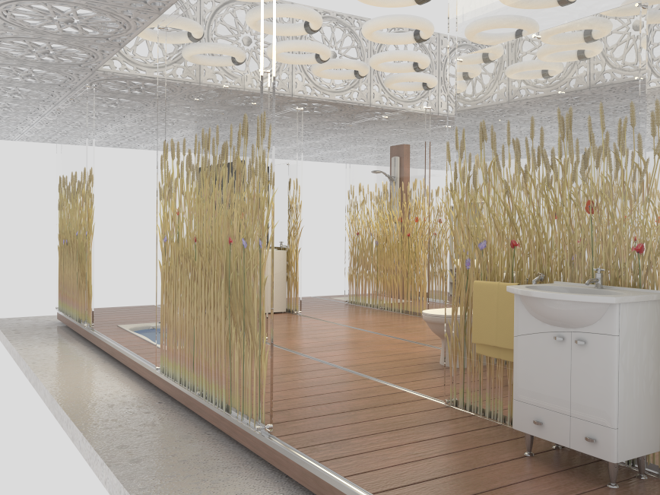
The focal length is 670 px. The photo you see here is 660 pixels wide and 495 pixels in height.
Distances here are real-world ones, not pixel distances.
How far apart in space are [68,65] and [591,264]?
234 inches

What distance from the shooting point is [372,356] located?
5.79m

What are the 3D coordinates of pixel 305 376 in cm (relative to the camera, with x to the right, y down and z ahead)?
(-18, 95, 498)

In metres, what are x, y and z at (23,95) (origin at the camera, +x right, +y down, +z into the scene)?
(-4.01, -1.99, 8.84)

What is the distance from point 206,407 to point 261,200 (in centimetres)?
151

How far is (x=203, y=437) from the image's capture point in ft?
13.4

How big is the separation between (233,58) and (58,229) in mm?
5628

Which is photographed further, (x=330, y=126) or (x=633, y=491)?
(x=330, y=126)

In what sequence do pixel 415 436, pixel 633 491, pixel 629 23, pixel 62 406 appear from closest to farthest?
1. pixel 633 491
2. pixel 629 23
3. pixel 415 436
4. pixel 62 406

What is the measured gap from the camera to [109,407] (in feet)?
15.5

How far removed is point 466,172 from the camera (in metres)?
4.00

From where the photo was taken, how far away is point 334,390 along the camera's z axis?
180 inches

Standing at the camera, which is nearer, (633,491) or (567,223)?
(633,491)

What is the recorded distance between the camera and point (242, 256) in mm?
3741

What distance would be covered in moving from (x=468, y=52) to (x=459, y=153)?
1.95 ft

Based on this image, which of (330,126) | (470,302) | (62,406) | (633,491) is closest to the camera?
(633,491)

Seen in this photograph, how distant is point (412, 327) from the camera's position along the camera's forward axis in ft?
24.6

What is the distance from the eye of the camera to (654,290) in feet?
9.76

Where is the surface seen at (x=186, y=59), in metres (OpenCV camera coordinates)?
(-0.96, -1.26, 4.50)

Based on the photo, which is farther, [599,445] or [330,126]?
[330,126]

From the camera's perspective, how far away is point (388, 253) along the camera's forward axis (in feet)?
29.2

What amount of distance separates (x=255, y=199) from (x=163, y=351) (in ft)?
6.15

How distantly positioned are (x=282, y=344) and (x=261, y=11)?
11.7 feet
